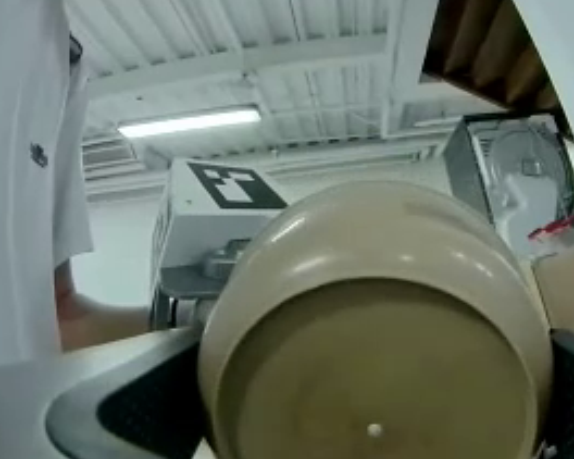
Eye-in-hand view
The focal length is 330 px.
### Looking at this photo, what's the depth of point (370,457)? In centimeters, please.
around 7.6 cm

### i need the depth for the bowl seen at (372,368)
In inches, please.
around 2.8 in

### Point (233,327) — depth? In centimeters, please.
around 7.8 cm

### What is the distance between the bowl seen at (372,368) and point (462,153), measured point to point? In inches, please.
around 71.6 in

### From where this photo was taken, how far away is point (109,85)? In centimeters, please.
around 253.5 cm

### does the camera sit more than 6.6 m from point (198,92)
no

